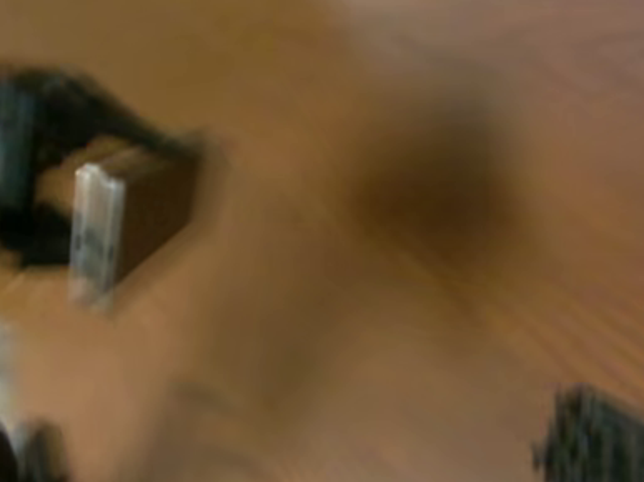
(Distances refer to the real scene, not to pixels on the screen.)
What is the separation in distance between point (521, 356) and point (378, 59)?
1.318 ft

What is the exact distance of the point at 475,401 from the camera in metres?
0.356

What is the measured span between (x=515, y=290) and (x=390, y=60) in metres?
0.340

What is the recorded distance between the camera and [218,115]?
786mm

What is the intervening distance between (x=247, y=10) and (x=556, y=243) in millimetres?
705

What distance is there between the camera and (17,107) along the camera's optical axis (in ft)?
0.841

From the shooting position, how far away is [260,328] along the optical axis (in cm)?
49.8

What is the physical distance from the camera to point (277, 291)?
51.4 cm

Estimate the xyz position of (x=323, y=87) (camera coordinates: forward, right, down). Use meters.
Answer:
(0.670, 0.000, -0.188)

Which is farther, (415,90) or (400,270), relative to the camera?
(415,90)

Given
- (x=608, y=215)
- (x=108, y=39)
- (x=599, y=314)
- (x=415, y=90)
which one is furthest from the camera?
(x=108, y=39)

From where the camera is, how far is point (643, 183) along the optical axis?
14.96 inches

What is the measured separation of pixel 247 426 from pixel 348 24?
530 mm

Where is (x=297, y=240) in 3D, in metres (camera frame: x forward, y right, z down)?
(0.537, -0.026, -0.001)

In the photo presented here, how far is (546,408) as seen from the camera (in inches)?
13.03

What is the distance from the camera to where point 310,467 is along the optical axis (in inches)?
15.40

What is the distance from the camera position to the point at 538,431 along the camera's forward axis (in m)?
0.327

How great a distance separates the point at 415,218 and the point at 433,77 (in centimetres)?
17.7

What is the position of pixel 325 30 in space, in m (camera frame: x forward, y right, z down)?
(0.746, 0.003, -0.287)

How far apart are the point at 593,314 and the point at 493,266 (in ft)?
0.249

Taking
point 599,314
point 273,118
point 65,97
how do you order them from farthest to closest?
point 273,118 > point 599,314 > point 65,97

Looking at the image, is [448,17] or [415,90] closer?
[415,90]
